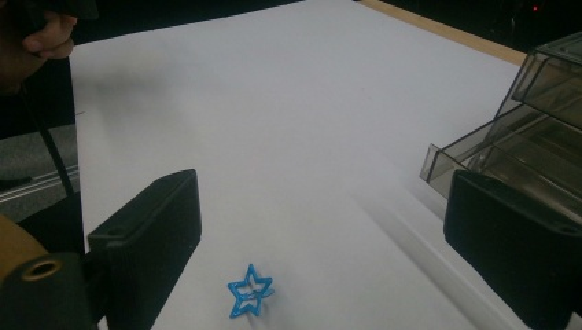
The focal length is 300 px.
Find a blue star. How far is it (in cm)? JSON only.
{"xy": [257, 292], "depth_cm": 17.9}
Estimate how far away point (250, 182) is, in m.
0.246
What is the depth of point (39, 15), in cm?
27.5
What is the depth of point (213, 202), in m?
0.231
